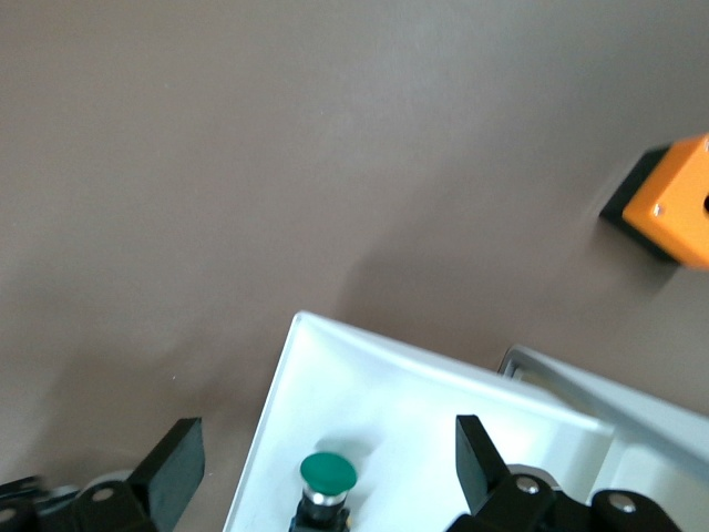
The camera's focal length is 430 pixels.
Input: Measure how far the green button is from the gripper's fingertips.
Output: Roughly 144 millimeters.
